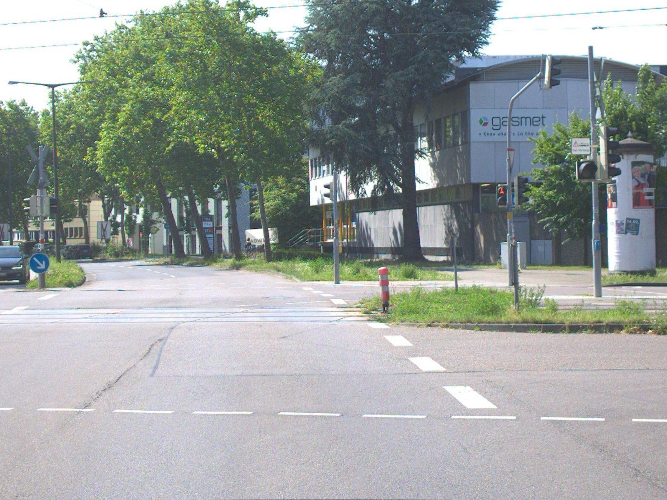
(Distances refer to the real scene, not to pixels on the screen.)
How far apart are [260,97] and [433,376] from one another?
51004 mm

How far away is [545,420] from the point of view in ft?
37.2

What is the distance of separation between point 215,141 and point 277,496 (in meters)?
62.7

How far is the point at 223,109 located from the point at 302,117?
667 cm

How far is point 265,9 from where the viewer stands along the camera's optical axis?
6350 centimetres

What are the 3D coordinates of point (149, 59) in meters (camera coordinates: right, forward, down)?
(-9.63, 74.81, -9.94)

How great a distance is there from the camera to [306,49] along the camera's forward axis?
68296 mm

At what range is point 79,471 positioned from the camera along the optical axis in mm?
9020

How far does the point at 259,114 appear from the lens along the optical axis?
62.2m

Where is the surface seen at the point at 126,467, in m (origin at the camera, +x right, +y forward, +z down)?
(-1.33, 9.15, 1.39)

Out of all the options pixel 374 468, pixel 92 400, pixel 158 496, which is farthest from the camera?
pixel 92 400

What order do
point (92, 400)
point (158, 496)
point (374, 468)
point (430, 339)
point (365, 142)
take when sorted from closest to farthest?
point (158, 496), point (374, 468), point (92, 400), point (430, 339), point (365, 142)

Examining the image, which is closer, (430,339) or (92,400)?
(92,400)

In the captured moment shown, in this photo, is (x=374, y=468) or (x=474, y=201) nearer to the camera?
(x=374, y=468)

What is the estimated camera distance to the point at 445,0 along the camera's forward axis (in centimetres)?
6672

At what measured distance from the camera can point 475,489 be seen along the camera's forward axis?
8.38 meters

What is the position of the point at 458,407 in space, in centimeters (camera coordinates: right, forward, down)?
(105, 1201, 131)

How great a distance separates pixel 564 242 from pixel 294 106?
13773mm

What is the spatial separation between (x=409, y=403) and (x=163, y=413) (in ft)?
7.15

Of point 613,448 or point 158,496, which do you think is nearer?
point 158,496

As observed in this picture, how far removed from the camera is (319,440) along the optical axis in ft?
33.9

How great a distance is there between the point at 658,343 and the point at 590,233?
38770mm

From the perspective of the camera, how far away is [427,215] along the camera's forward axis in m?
69.0
